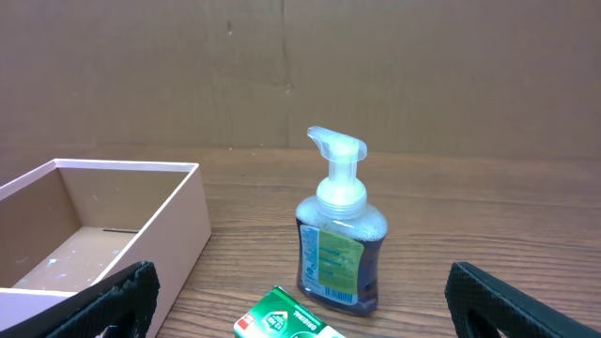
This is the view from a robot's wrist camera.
viewer distance to the spot at (423,251):
36 cm
real distance the spot at (423,251) to the spot at (510,283):
9 cm
the spot at (574,88) camera range:
51 cm
farther from camera (the spot at (284,189) vs the spot at (210,259)):
The spot at (284,189)
